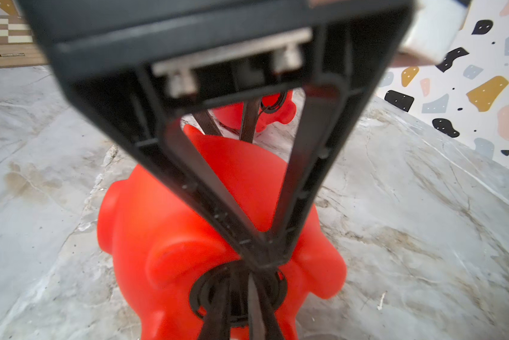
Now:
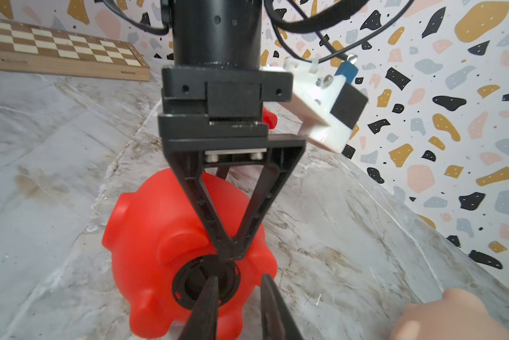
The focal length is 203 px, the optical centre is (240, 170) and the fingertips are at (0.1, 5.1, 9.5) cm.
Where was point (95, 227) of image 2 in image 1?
[88, 224]
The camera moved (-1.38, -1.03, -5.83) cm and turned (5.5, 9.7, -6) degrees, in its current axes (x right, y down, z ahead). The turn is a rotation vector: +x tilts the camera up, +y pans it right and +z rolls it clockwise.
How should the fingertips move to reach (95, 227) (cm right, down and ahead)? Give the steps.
In image 1: (88, 224)
Lens distortion: small
Corrected for the turn = (88, 224) rotated by (-5.5, -9.7, 6) degrees = (12, 235)
Parallax in x = 12 - 95 = -83 px
Pixels from centre = 12 - 240 = -228 px
Depth = (focal length * move right - pixels from centre * move ahead) / parallax = (203 * (-1.38) - (-228) * (-5.83)) / (-83) = (-280.14 - 1329.24) / (-83) = -1609.38 / (-83) = 19.4 cm
Right of the camera ≈ -13.9 cm
Down from the camera ≈ 5.1 cm
Offset = (right, down, depth) - fingertips = (-13.9, 5.1, 19.4) - (0.1, 5.1, 9.5) = (-14.0, 0.0, 9.9) cm
Between the fingers? no
